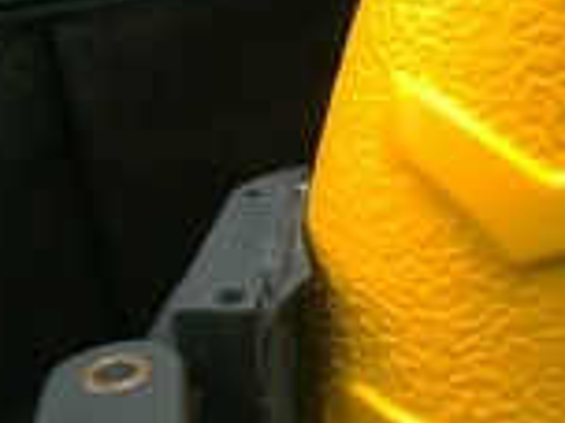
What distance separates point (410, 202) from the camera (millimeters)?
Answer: roughly 77 mm
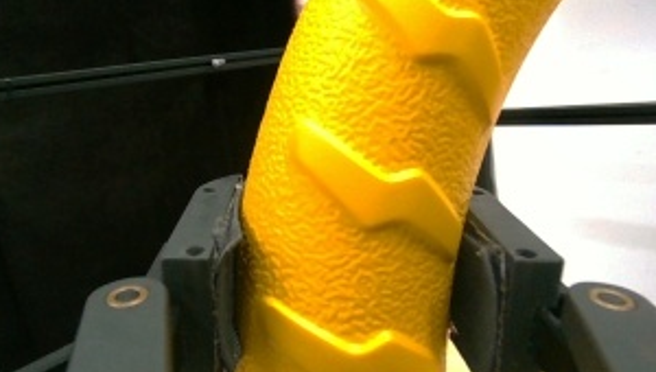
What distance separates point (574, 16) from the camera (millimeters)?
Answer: roughly 1467 mm
